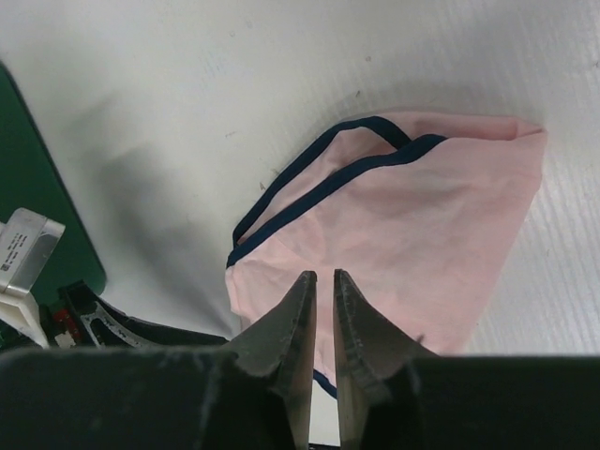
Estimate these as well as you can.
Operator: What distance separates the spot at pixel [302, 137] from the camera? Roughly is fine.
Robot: 226 mm
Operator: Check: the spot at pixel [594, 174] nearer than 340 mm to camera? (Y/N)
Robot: Y
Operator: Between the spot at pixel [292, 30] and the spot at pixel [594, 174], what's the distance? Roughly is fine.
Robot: 155 mm
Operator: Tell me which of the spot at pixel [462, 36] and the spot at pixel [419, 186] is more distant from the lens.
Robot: the spot at pixel [419, 186]
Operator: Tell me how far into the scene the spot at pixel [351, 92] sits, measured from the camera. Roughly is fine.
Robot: 201 mm
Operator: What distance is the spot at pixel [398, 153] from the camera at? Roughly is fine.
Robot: 198 mm
